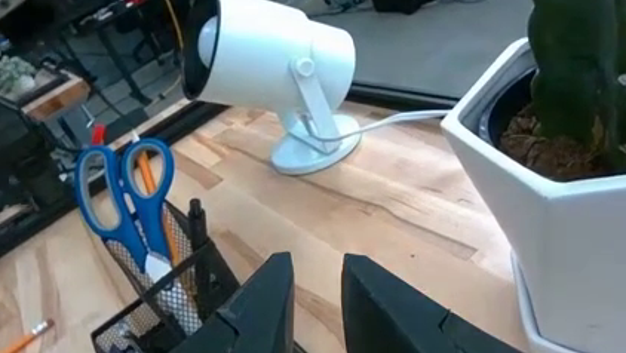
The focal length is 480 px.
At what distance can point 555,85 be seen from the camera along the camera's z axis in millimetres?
203

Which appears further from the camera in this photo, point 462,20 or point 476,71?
point 462,20

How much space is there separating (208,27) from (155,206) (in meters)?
0.226

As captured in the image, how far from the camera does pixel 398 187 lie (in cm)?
43.1

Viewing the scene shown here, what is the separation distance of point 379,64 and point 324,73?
8.455ft

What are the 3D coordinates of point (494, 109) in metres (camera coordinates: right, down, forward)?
(0.084, -0.031, 0.231)

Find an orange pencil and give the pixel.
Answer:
(146,169)

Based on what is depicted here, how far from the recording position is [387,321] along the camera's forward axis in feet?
0.252

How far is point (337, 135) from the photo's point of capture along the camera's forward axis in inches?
19.53

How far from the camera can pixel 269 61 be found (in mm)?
435

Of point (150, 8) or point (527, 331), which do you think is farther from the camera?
point (150, 8)

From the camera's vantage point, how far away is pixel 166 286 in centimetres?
27.1

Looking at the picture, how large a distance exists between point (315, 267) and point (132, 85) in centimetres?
413.6

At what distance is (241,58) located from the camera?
1.379 ft

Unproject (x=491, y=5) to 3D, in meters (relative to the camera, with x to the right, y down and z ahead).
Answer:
(1.082, -1.041, 3.055)

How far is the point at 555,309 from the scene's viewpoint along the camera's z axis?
21.6cm

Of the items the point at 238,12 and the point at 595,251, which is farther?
the point at 238,12

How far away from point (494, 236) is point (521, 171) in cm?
18.4
